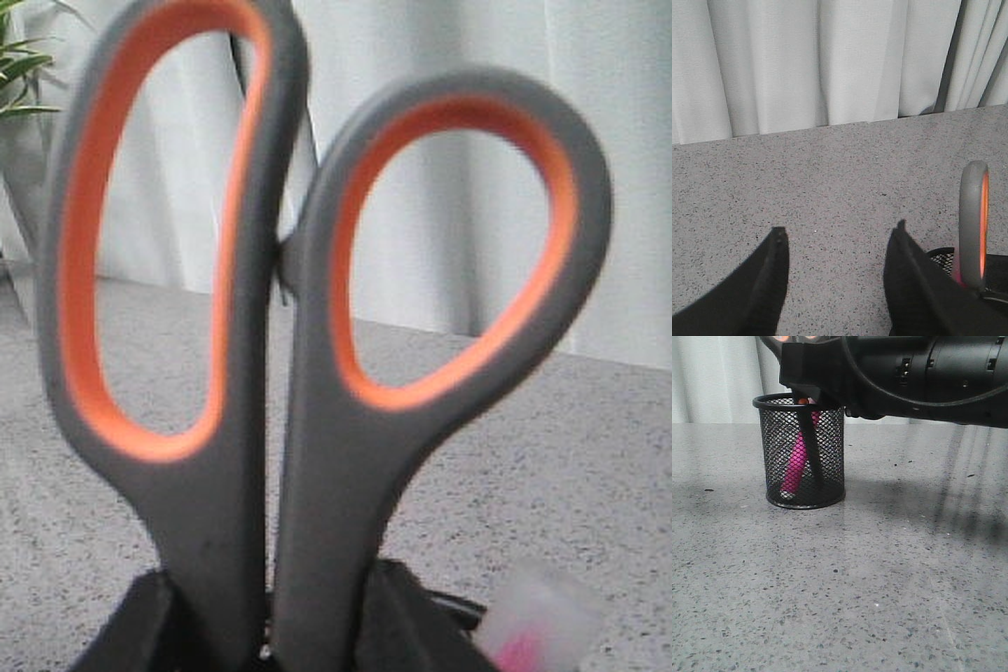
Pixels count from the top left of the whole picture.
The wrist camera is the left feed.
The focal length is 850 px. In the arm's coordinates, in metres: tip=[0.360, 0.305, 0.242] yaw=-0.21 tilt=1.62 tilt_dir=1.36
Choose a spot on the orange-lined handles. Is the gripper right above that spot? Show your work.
Orange-lined handles: at (229, 437)
Where the gripper would land: (276, 632)
Error right in the picture ≈ 0.000 m
Error up in the picture ≈ -0.011 m (measured parallel to the ground, though from here the point appears above the landing spot)
Picture right, in the arm's axes = (cos(yaw), sin(yaw)) = (cos(-0.21), sin(-0.21)) = (0.978, -0.208)
Picture up, in the arm's axes = (-sin(yaw), cos(yaw)) = (0.208, 0.978)
Move = error right × picture right + error up × picture up = 0.000 × (0.978, -0.208) + (-0.011) × (0.208, 0.978) = (-0.002, -0.011) m
Target = tip + move = (0.360, 0.305) + (-0.002, -0.011) = (0.358, 0.294) m
Distance to move = √((-0.002)² + (-0.011)²) = 0.011 m
Lined up (within 0.02 m)? 0.011 < 0.02, so yes
